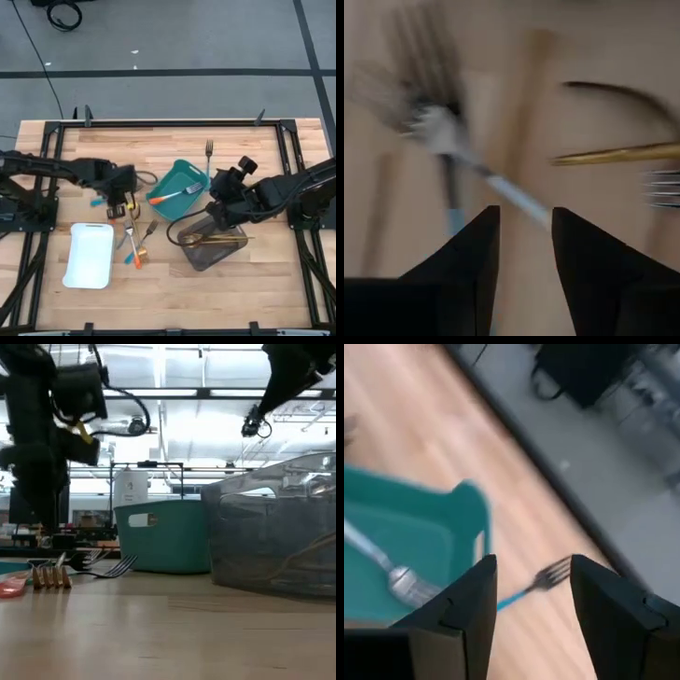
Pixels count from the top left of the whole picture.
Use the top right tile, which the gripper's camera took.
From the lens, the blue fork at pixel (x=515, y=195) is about 15.8 centimetres away.
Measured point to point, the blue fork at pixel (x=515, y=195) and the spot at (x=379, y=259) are 8.3 centimetres apart.
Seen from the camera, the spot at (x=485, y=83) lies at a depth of 15.2 centimetres.
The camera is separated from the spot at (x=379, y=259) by 16.3 centimetres.
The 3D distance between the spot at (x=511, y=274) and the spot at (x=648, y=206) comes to 8.1 centimetres.
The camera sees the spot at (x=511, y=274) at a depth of 16.4 centimetres.
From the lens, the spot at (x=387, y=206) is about 16.0 centimetres away.
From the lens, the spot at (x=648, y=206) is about 15.9 centimetres away.
